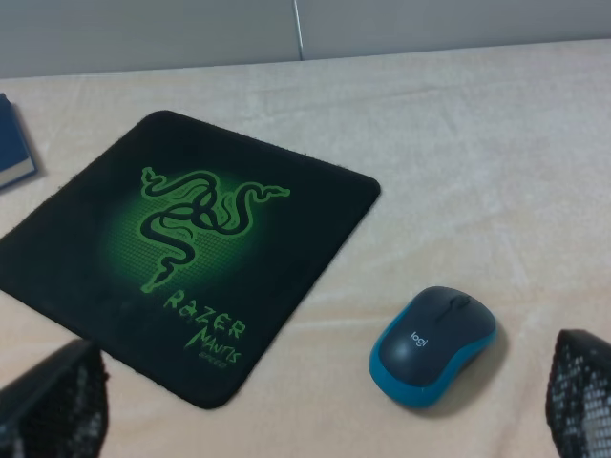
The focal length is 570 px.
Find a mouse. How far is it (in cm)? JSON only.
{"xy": [444, 328], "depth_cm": 37.4}
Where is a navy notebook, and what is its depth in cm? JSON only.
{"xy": [17, 166], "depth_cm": 59.3}
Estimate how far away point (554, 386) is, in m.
0.12
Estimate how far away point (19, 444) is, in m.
0.09
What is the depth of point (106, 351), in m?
0.44
